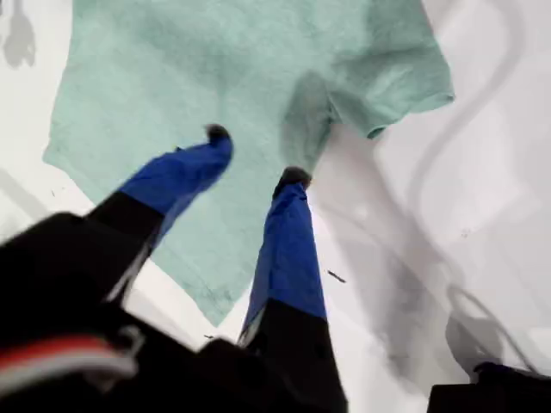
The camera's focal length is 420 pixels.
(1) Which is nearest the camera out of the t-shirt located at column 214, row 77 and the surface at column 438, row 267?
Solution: The closer one is the surface at column 438, row 267.
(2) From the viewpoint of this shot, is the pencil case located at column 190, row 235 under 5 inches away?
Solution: No pencil case in view, so I can't say.
